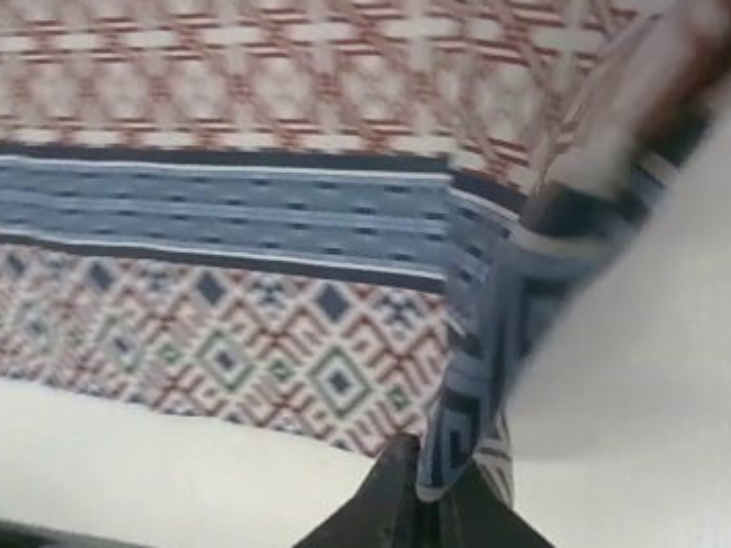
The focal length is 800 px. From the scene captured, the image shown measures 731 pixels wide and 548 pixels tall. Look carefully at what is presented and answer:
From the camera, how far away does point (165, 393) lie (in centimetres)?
39.7

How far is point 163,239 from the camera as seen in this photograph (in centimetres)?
36.0

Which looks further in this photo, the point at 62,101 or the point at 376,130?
the point at 62,101

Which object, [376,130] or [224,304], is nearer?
[376,130]

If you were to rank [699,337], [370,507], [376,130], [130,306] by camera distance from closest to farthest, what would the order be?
1. [370,507]
2. [699,337]
3. [376,130]
4. [130,306]

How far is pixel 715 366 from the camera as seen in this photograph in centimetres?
25.7

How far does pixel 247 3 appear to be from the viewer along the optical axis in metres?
0.299

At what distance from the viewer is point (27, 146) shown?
1.247ft

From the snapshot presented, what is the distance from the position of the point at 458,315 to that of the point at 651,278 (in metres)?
0.074

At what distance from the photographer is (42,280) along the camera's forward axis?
1.345 feet

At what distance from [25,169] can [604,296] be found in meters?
0.270

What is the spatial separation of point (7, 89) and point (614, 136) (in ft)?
0.877

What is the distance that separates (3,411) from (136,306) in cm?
15.1

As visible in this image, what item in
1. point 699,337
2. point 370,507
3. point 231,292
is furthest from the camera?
point 231,292

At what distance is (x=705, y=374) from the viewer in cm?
26.0

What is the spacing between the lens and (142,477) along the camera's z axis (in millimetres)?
432

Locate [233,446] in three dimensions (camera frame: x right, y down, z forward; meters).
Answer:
(-0.064, 0.084, 0.387)

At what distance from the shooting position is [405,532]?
103 mm

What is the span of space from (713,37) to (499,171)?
7.8 cm

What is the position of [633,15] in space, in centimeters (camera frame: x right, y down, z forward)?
(7.9, -7.6, 23.6)

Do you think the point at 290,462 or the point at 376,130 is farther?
the point at 290,462

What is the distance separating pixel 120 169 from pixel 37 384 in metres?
0.156

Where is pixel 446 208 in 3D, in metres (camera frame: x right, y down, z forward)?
(0.029, -0.023, 0.287)
